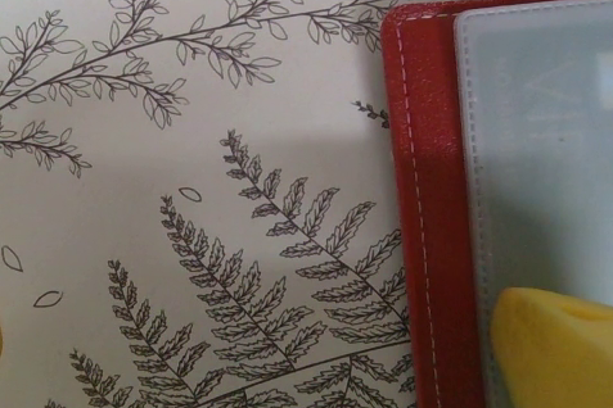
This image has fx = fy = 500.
Q1. I'd like to know the vertical offset, gripper frame, from my fingers' line to the red card holder at pixel (418,30).
A1. Up 4.7 cm

Q2. Camera view: the red card holder at pixel (418,30) left or right of the gripper?
A2. Right

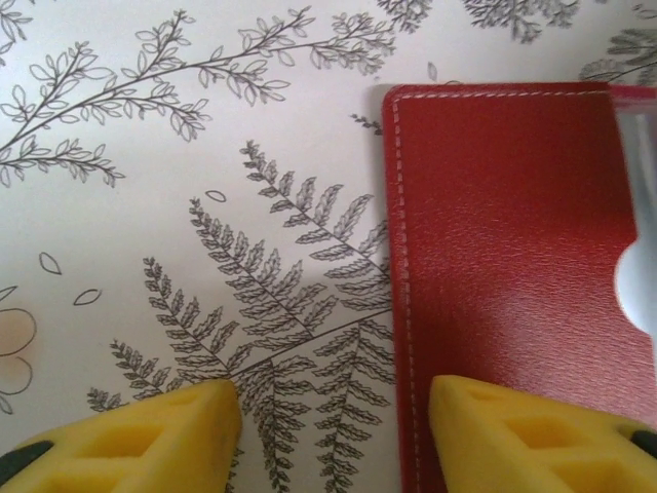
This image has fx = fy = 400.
Q3. I'd like to know the vertical offset, gripper frame, from my fingers' line to the red cover at pixel (509,204).
A3. Up 3.8 cm

Q4. Camera view: the red cover at pixel (509,204) left or right of the gripper?
A4. Right

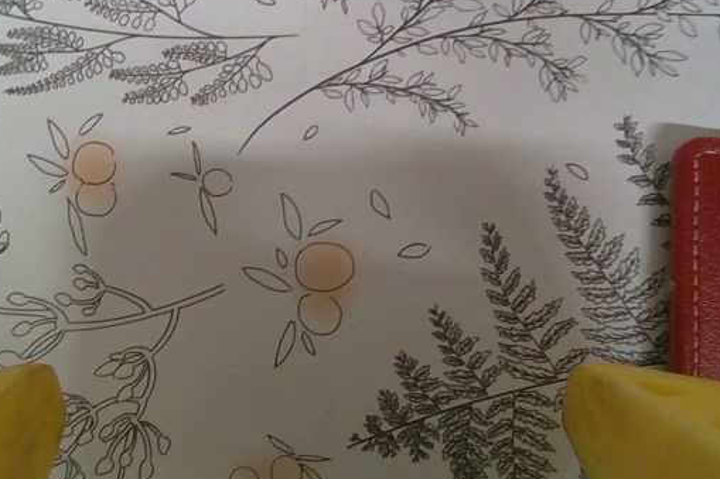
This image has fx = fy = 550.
Q5. I'd like to know the vertical offset, gripper frame, from my fingers' line to the red card holder at pixel (709,166).
A5. Up 2.7 cm

Q6. Camera view: the red card holder at pixel (709,166) left or right of the gripper?
A6. Right

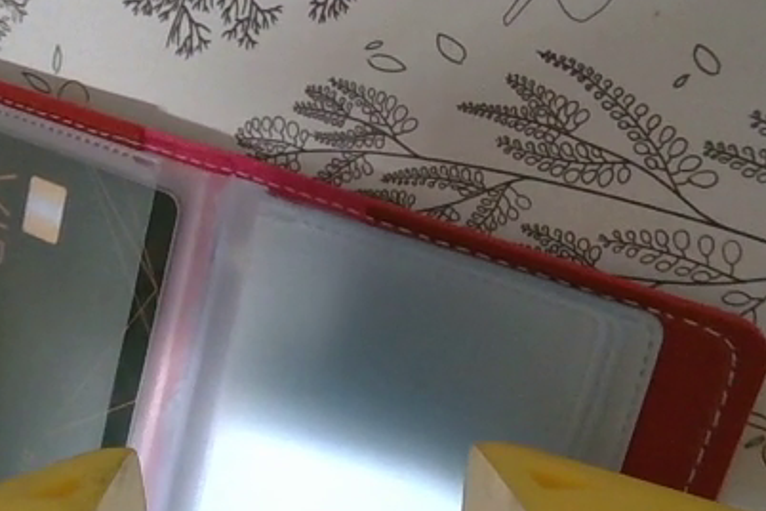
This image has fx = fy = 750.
Q7. I'd like to know the vertical offset, gripper frame, from my fingers' line to the dark credit card at pixel (46,245).
A7. Up 0.5 cm

Q8. Camera view: the dark credit card at pixel (46,245) left or right of the gripper?
A8. Left

